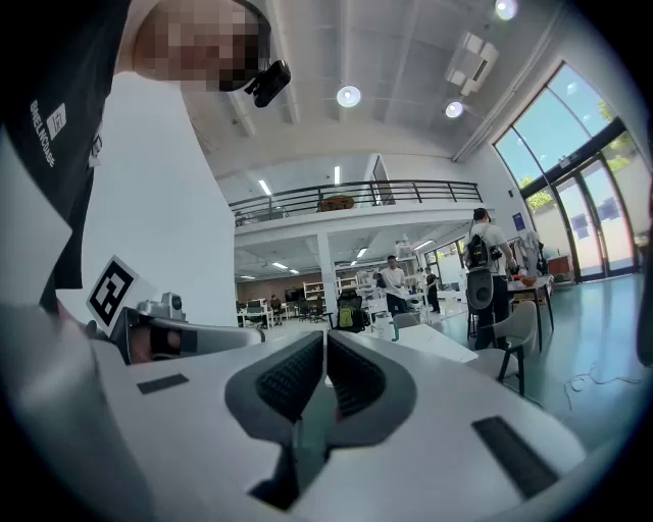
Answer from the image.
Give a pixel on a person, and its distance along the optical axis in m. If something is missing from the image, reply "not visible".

(x=394, y=280), 3.07m

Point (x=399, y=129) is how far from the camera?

3.71m

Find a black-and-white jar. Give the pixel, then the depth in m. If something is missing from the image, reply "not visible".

not visible

